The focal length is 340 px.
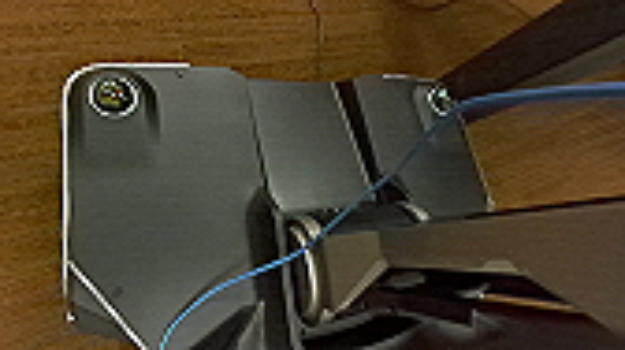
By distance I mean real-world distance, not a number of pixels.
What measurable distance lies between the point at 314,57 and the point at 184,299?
661 millimetres

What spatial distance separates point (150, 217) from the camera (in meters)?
0.401

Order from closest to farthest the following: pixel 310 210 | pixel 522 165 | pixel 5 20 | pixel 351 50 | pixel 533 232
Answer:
pixel 533 232, pixel 310 210, pixel 5 20, pixel 351 50, pixel 522 165

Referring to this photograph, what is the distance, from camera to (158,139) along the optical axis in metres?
0.429

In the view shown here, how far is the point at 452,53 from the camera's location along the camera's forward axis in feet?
3.512

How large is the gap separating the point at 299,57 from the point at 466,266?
0.736 m

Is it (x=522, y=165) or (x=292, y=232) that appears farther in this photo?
(x=522, y=165)

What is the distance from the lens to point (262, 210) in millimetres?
440

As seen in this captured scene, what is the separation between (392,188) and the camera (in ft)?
1.796

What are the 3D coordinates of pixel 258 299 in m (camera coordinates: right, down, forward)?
(-0.064, 0.148, 0.399)

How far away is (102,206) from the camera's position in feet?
1.268

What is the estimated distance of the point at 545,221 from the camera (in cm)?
16.6

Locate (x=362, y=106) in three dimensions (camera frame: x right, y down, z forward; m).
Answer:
(0.087, -0.119, 0.579)

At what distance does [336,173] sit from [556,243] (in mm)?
396

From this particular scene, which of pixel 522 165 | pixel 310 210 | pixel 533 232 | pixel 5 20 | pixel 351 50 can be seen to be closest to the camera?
pixel 533 232

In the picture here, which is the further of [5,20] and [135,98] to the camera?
[5,20]

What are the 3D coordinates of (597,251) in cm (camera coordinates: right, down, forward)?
(12.4, 3.3, 14.6)

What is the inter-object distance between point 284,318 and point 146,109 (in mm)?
313

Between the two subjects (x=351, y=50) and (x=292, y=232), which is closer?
(x=292, y=232)

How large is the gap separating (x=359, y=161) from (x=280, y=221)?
21.9 cm

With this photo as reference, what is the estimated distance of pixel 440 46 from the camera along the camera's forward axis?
1.045m

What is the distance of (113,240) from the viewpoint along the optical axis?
381mm

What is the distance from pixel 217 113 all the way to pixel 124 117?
11.4 cm
